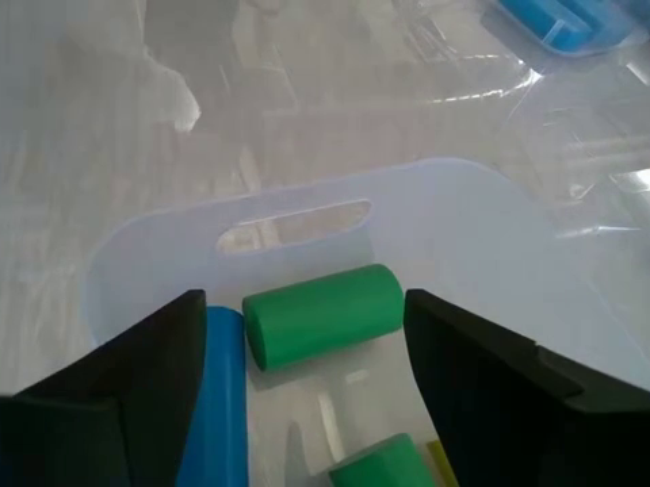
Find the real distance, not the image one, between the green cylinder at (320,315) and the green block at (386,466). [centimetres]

approximately 5.5 centimetres

